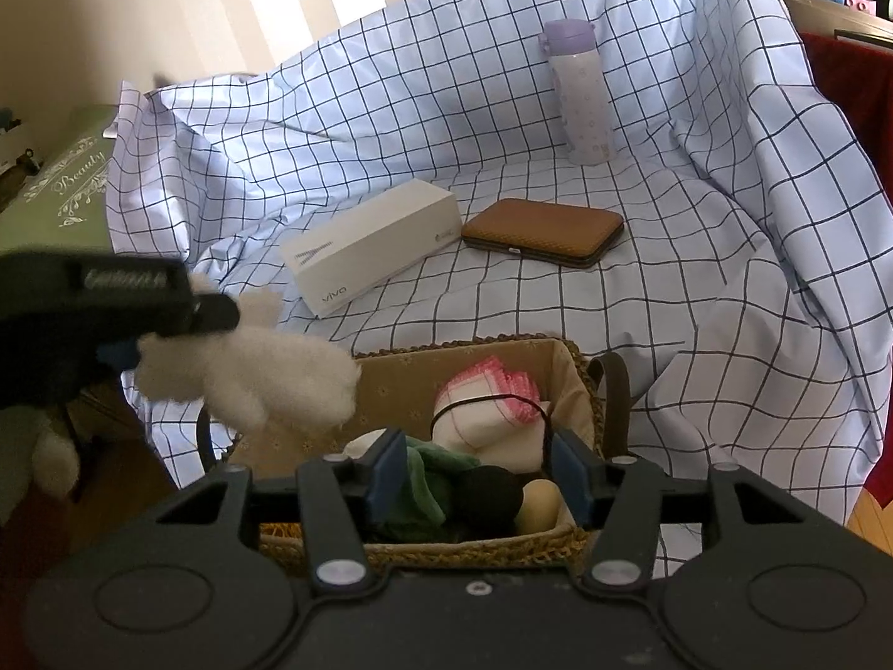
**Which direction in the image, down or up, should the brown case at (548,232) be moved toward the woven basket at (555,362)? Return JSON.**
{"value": "down"}

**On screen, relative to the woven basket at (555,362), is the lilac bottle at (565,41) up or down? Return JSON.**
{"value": "up"}

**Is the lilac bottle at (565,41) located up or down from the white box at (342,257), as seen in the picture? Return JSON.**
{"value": "up"}

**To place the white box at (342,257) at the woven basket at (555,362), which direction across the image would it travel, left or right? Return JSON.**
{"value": "right"}

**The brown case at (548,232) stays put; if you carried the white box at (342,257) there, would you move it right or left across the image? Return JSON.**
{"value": "right"}

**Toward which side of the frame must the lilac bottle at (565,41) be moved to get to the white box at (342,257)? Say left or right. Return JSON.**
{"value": "left"}

